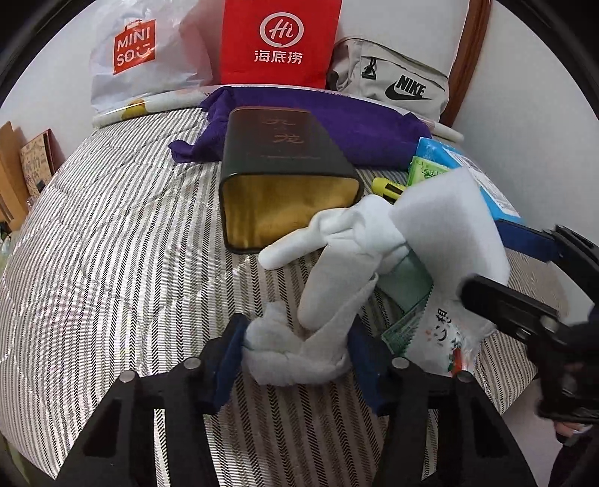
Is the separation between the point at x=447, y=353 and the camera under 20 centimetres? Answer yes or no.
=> Yes.
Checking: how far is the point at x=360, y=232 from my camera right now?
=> Approximately 12.5 centimetres.
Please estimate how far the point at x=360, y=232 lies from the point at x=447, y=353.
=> Approximately 9.7 centimetres.
